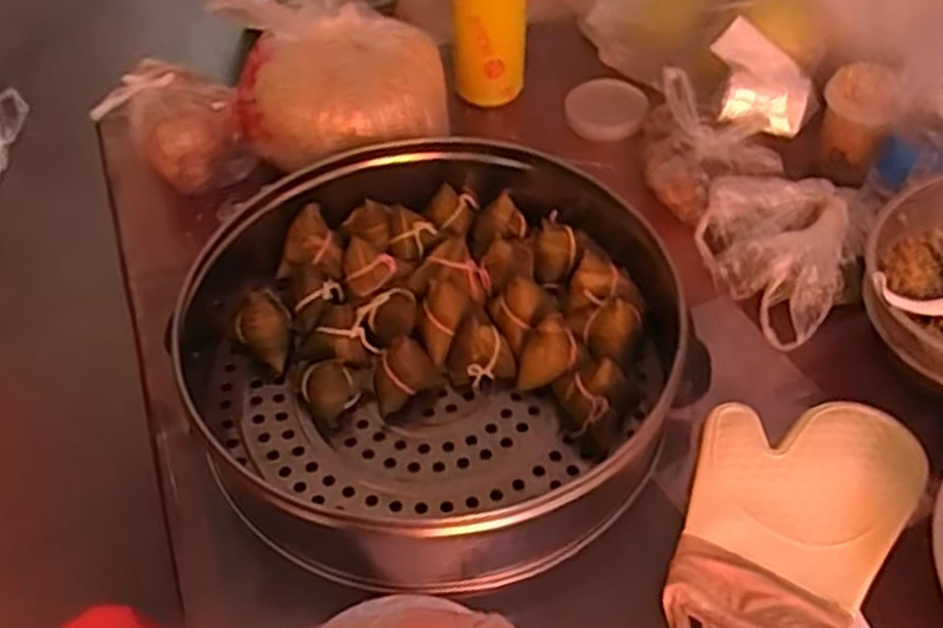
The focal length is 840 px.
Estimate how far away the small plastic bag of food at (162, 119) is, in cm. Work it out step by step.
Edges: (127, 73), (245, 175)
Physical size ~ 18.7 cm
Apparent size = sqrt((245 - 127)**2 + (175 - 73)**2) = 156 px
Distance = focal length * physical size / apparent size = 840 * 18.7 / 156 = 100.7 cm
